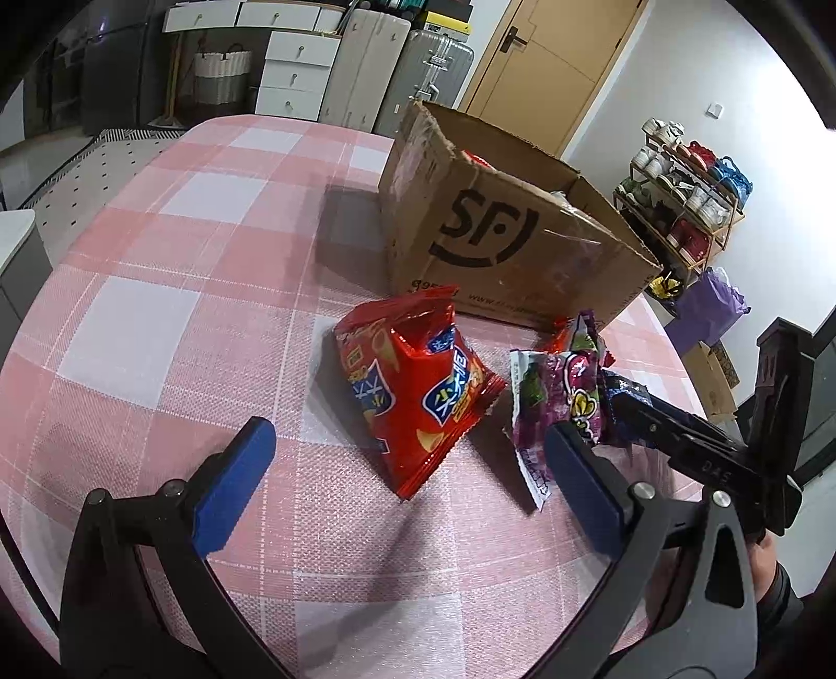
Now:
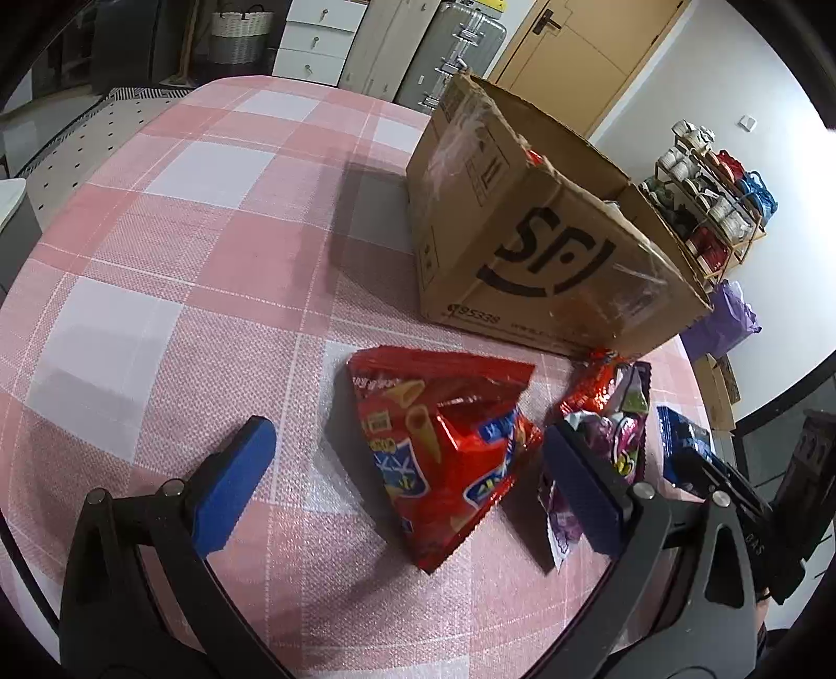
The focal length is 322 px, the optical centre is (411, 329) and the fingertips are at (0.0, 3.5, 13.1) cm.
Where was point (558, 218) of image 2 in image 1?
[483, 196]
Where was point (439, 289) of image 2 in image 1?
[403, 269]
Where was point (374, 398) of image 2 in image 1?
[351, 343]
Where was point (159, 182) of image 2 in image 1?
[171, 205]
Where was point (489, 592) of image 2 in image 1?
[472, 528]
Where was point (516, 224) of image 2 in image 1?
[451, 205]
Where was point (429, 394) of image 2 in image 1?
[388, 322]
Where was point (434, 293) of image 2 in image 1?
[400, 273]
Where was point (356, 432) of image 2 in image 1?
[340, 377]
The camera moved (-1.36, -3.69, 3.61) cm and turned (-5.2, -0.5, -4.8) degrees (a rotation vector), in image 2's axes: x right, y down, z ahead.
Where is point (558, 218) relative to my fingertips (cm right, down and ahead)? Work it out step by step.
Match in image 1: (483, 196)
Lens distortion: too large to triangulate
Estimated depth ≈ 12.0 cm
Right of the camera ≈ 6.2 cm
Down from the camera ≈ -4.7 cm
From the fingertips = (right, down, depth) - fingertips = (6.2, -4.7, 12.0) - (0.0, 3.5, 13.1) = (6.2, -8.2, -1.1) cm
Would the fingertips close on that exact spot? no
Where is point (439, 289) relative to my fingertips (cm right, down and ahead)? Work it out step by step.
Match in image 1: (403, 269)
Lens distortion: small
Without the rotation = (403, 269) rotated by (5.2, 0.5, 4.8) degrees = (412, 238)
Parallax in y = 238 - 289 = -51 px
Pixels from centre = 238 - 329 = -91 px
Depth = (focal length × move down - pixels from centre × move ahead) / parallax = (322 × (-3.69) - (-91) × 3.61) / (-51) = (-1188.18 - (-328.51)) / (-51) = -859.67 / (-51) = 16.9 cm
Right of the camera = (x - centre x) × depth / focal length = (439 - 411) × 16.9 / 322 = 1.5 cm
Down from the camera = (y - centre y) × depth / focal length = (289 - 329) × 16.9 / 322 = -2.1 cm
From the fingertips = (right, down, depth) - fingertips = (1.5, -2.1, 16.9) - (0.0, 3.5, 13.1) = (1.5, -5.6, 3.8) cm
Would the fingertips close on that exact spot? no
